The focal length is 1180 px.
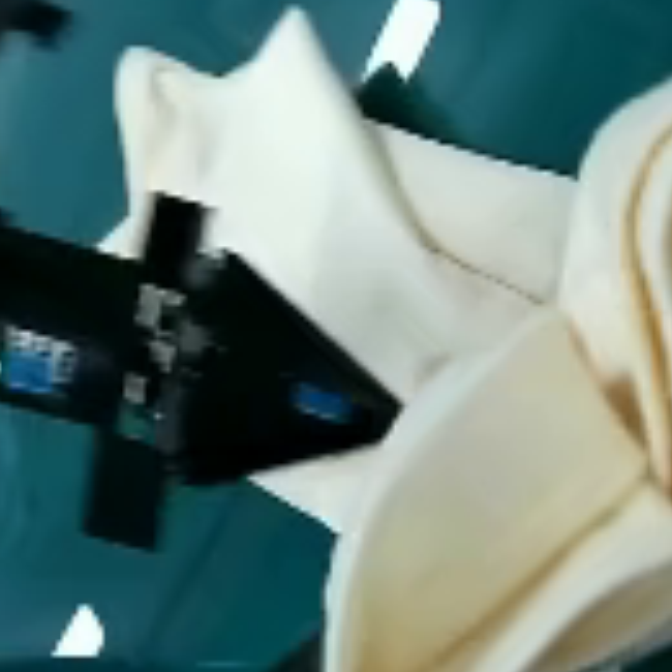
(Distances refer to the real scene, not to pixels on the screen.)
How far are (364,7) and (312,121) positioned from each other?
81mm

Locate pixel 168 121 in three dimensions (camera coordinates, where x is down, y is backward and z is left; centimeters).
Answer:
(-9.2, -52.2, 7.2)

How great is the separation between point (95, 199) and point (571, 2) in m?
0.291

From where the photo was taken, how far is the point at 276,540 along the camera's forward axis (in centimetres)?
49.9

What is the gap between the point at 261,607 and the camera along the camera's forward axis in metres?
0.500

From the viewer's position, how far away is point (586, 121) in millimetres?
421

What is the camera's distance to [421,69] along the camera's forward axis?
481 millimetres

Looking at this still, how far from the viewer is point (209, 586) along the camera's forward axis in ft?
1.724

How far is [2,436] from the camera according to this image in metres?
0.669

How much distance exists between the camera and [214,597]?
522 millimetres

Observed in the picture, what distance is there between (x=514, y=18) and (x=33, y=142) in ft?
1.085

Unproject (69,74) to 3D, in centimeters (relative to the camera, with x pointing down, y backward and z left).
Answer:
(-14.2, -66.8, 14.6)

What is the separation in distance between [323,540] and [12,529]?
0.242 m

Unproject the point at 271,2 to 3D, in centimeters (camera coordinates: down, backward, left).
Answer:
(-15.0, -55.5, 2.9)

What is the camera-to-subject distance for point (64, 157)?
2.161 ft

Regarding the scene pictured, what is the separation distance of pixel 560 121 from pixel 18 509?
1.232 feet

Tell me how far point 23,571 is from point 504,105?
0.364 meters

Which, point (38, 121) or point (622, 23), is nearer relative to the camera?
point (622, 23)

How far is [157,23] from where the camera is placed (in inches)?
24.24

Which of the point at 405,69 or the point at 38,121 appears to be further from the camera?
the point at 38,121
